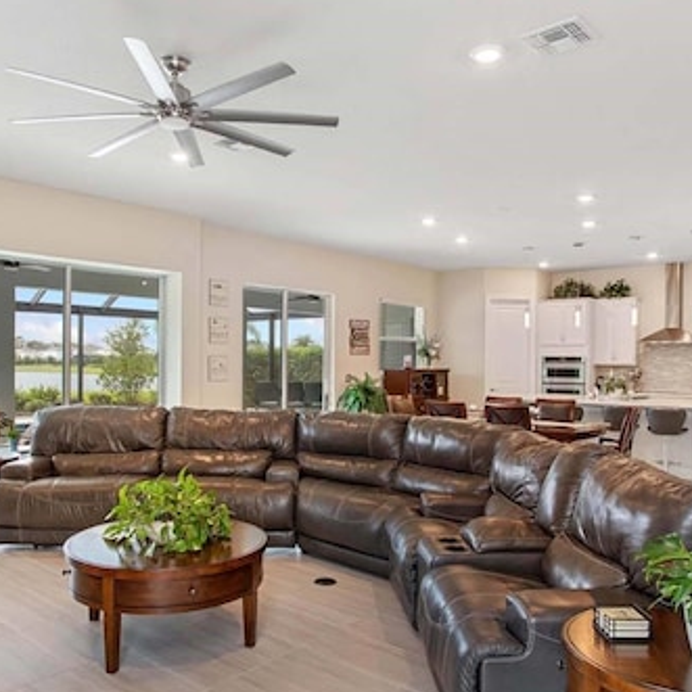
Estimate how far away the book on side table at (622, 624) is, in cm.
179.0
